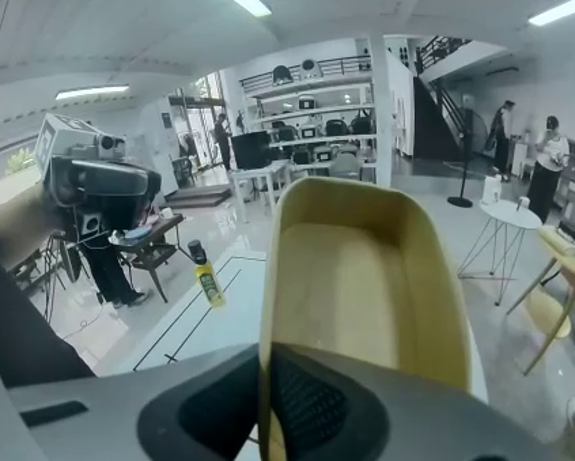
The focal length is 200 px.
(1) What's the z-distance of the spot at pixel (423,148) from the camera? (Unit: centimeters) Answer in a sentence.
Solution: The depth of the spot at pixel (423,148) is 469.2 centimeters.
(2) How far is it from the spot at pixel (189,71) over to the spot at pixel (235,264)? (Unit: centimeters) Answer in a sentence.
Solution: A straight line from the spot at pixel (189,71) to the spot at pixel (235,264) would be 446.3 centimeters long.
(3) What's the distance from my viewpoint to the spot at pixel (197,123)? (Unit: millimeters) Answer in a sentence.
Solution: Measured from the camera, the spot at pixel (197,123) is 5646 millimeters away.
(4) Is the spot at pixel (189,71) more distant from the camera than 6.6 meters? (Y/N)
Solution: N
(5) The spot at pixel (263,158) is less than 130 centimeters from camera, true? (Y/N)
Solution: N
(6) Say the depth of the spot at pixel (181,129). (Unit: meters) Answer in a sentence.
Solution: Looking through the camera, the spot at pixel (181,129) is about 5.365 meters away.
